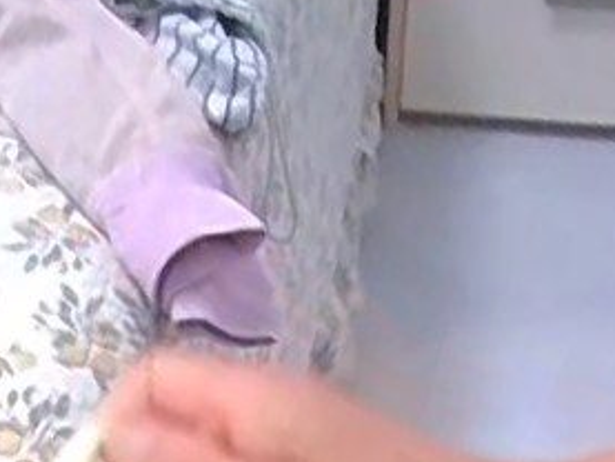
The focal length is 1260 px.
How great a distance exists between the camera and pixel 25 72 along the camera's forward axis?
23.71 inches

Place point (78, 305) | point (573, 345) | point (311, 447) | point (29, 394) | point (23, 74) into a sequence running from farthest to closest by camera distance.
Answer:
point (573, 345), point (23, 74), point (78, 305), point (29, 394), point (311, 447)

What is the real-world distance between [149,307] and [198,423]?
8.14 inches

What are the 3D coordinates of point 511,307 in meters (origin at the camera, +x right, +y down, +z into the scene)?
(0.242, 0.091, 1.483)

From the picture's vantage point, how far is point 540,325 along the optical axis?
1481 mm

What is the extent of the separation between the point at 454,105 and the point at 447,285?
0.23 metres

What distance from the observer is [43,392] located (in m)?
0.47

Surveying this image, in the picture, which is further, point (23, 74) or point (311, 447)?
point (23, 74)

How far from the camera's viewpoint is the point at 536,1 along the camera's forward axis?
4.705 feet

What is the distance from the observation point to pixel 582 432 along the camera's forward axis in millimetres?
1481

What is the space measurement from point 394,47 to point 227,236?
0.97 m

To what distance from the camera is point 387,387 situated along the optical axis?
1.41 metres

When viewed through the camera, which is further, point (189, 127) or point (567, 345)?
point (567, 345)

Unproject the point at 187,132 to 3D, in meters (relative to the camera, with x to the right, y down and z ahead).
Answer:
(-0.052, -0.043, 0.556)

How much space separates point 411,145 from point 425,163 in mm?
27

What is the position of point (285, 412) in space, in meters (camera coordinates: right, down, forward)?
(-0.006, 0.047, 0.325)

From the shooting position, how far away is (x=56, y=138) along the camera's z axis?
0.56 m

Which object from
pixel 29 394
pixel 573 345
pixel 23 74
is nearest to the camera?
pixel 29 394

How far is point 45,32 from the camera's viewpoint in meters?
0.61

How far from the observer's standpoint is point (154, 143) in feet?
1.81

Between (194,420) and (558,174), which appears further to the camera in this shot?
(558,174)

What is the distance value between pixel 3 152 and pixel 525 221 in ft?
3.26

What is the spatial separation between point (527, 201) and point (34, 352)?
108.1cm
